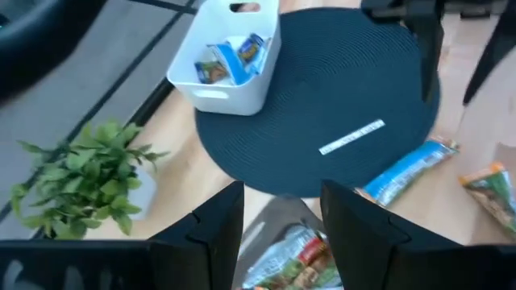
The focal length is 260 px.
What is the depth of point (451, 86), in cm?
36.8
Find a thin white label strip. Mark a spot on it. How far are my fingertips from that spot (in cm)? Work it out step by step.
Where the fingertips would meet: pixel (283, 193), depth ≈ 11.0 cm
Thin white label strip: pixel (376, 124), depth ≈ 36.6 cm
Ahead = object depth − fingertip depth = 36.6 − 11.0 = 25.6 cm
Right of the fingertips ≈ 15.5 cm
Down from the fingertips ≈ -5.2 cm
Straight-line distance = √(ahead² + right² + down²) = √(25.6² + 15.5² + (-5.2)²) = 30.4 cm
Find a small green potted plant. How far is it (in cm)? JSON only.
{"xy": [89, 180], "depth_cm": 27.4}
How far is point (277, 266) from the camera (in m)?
0.28
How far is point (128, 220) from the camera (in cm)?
27.7
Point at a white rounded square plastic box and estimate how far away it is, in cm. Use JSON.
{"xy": [224, 99], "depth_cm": 39.7}
